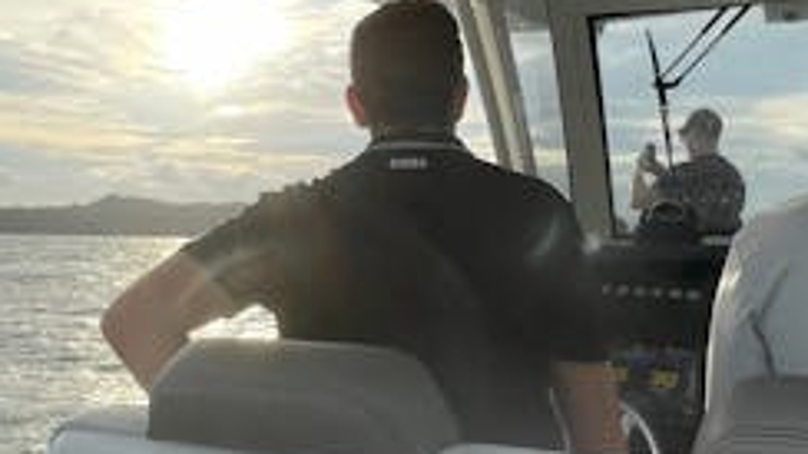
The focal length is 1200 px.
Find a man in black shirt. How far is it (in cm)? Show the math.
Pixel: (405, 260)
Edge pixels: (253, 207), (597, 326)
Apparent size = √((597 - 253)² + (326 - 207)²) = 364 px
Real size ≈ 47.5 cm
Depth = focal length × real size / apparent size = 1200 × 47.5 / 364 = 156.6 cm
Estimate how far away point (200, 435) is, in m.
1.136
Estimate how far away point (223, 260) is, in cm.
162.9
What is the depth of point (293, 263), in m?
1.578
